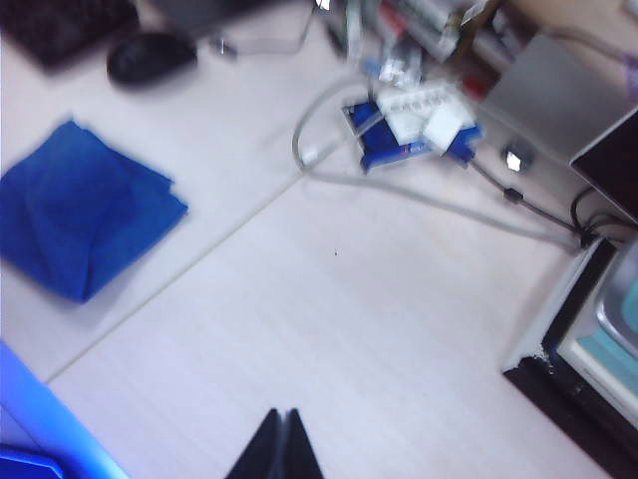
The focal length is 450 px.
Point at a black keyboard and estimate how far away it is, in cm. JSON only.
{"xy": [52, 29], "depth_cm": 52.2}
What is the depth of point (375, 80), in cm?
66.2
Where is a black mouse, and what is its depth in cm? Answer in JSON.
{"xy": [150, 55], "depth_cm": 53.7}
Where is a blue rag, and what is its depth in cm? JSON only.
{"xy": [83, 209], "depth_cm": 42.7}
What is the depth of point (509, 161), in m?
0.650
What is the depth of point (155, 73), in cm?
54.1
